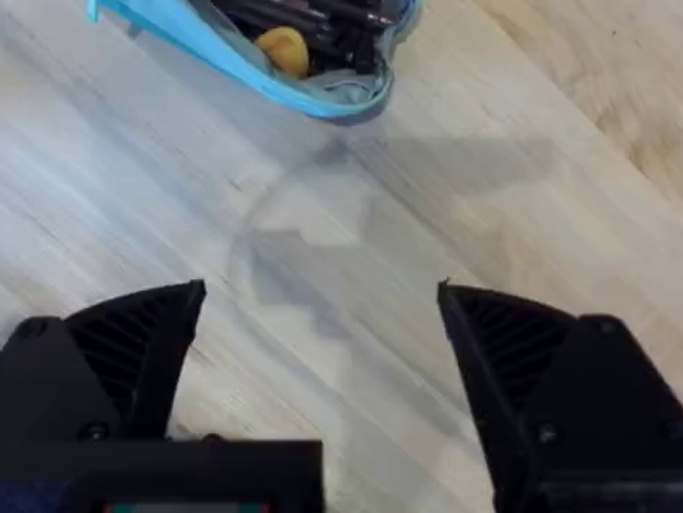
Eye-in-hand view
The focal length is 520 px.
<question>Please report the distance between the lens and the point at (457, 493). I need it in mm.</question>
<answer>about 452 millimetres</answer>
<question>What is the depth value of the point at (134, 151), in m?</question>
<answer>about 0.387 metres</answer>
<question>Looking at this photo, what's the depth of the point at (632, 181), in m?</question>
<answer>about 0.393 metres</answer>
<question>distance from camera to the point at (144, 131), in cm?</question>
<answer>about 38.4 centimetres</answer>
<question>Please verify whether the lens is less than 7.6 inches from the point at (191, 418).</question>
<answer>no</answer>
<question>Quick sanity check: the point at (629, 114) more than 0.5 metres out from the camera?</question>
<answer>no</answer>
